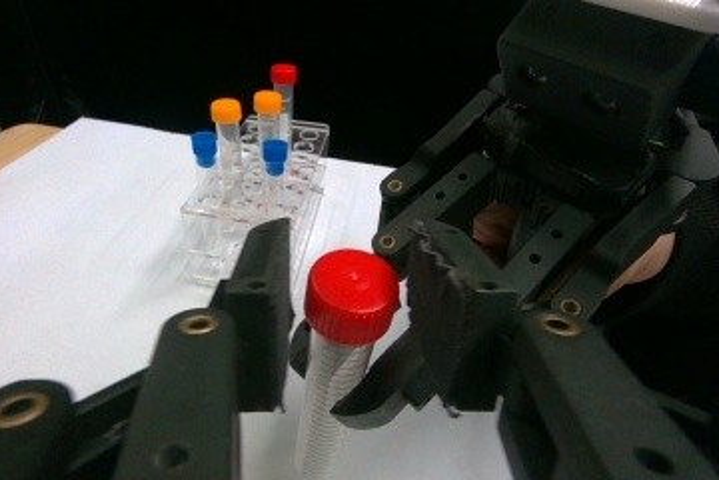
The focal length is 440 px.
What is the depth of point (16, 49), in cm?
119.4
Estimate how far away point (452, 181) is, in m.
0.147
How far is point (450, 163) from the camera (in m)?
0.156
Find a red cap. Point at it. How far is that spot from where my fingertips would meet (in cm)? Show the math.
Where the fingertips would meet: at (348, 269), depth ≈ 11.4 cm
Red cap: at (354, 283), depth ≈ 9.7 cm
Ahead = object depth − fingertip depth = 9.7 − 11.4 = -1.7 cm
Right of the fingertips ≈ 0.0 cm
Down from the fingertips ≈ 0.2 cm
Straight-line distance = √(ahead² + right² + down²) = √((-1.7)² + 0.0² + 0.2²) = 1.7 cm
